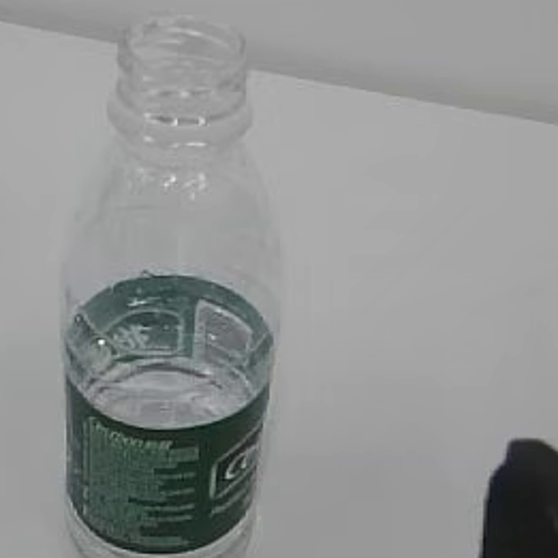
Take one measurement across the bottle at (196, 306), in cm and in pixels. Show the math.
Physical span: about 5.7 cm
Opposite edges: (66, 302), (279, 309)
Span in pixels = sqrt((279 - 66)^2 + (309 - 302)^2) = 213 px
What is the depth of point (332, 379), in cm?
40.0
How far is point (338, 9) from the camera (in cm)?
56.4
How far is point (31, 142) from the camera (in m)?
0.506
